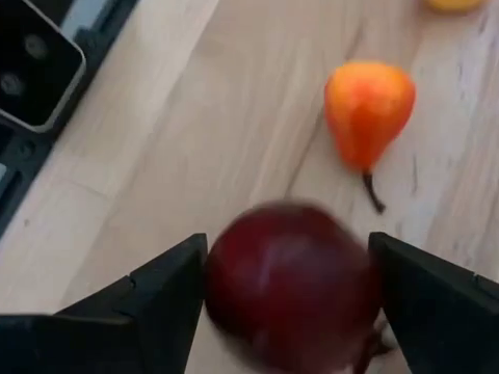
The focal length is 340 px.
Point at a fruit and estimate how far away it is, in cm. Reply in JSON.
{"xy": [292, 297], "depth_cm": 7.5}
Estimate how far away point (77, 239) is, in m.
0.143
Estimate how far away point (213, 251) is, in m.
0.091
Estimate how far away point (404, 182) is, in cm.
12.0
